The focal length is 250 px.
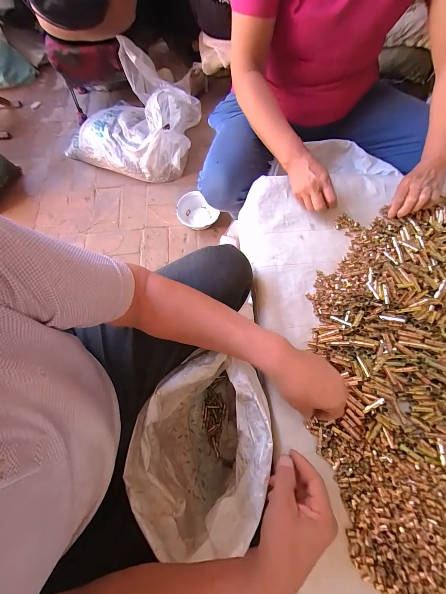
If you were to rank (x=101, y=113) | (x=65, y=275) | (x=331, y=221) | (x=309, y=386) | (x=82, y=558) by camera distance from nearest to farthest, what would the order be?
(x=65, y=275), (x=309, y=386), (x=82, y=558), (x=331, y=221), (x=101, y=113)

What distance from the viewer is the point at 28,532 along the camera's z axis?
9.07 inches

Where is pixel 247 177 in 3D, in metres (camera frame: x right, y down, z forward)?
(0.056, -0.285, 0.588)

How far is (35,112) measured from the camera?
1.226 m

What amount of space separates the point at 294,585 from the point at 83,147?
1.352 m

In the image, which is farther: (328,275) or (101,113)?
(101,113)

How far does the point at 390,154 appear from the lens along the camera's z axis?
2.365ft

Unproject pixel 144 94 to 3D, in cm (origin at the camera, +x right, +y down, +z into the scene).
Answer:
(-33.4, -86.1, 103.7)

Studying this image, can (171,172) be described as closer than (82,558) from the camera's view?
No

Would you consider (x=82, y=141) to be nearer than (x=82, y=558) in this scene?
No

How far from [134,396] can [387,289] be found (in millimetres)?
508

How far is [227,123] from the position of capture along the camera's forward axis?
2.084 feet

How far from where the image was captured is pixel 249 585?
0.272 meters

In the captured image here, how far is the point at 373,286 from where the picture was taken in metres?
0.494

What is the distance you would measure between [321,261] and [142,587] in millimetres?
567

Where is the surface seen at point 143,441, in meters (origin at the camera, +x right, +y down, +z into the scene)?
(-0.140, 0.252, 0.437)

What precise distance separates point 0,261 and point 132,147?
99.7cm

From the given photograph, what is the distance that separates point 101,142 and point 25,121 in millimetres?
597

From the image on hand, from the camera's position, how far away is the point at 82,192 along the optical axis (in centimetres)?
105.8

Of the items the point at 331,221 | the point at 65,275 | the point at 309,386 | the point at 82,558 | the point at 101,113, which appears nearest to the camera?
the point at 65,275

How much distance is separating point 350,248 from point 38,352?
1.893 ft

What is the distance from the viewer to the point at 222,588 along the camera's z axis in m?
0.287

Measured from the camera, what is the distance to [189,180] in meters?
1.131
